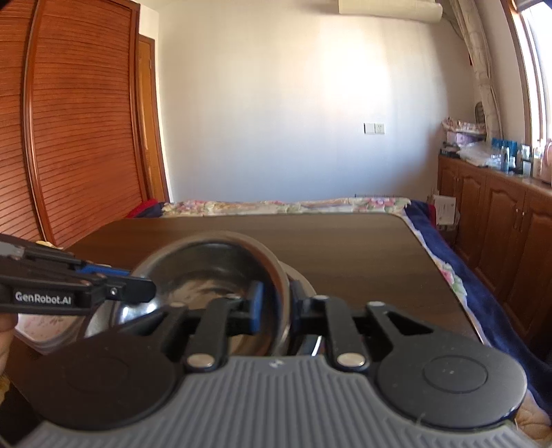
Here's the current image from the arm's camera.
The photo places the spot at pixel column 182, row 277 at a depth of 0.18 m.
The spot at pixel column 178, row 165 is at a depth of 2.31 m.
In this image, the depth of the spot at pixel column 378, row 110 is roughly 1.82 m.
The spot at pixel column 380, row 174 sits 2.00 m from the camera.
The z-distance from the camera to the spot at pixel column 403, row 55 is 1.59 m.
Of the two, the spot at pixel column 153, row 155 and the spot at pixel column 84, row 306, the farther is the spot at pixel column 153, row 155.
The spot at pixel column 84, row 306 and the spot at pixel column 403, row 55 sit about 2.40 m from each other.
